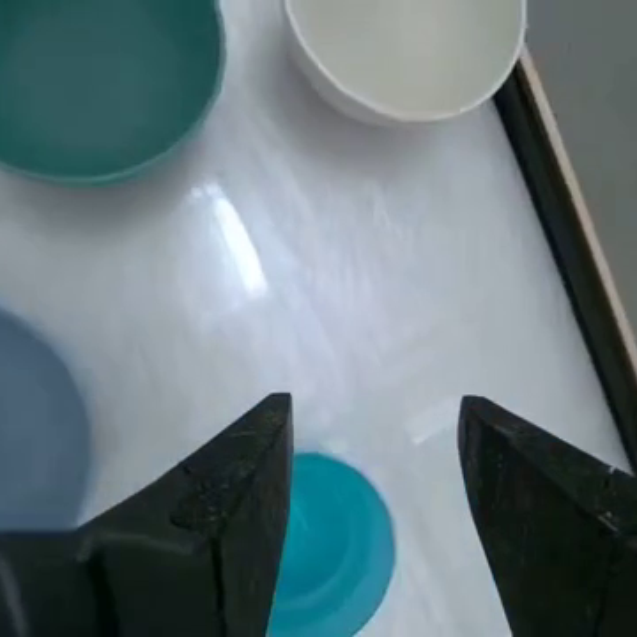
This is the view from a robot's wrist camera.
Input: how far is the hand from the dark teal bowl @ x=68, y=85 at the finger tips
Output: 317 mm
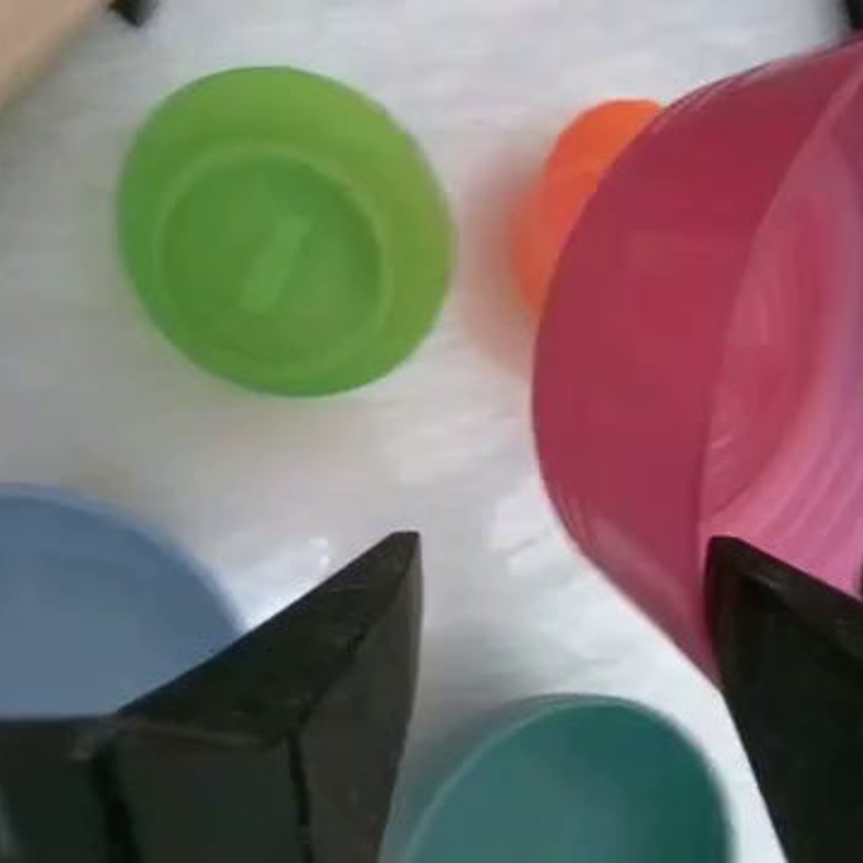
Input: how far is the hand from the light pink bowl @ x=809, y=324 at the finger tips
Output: 101 mm
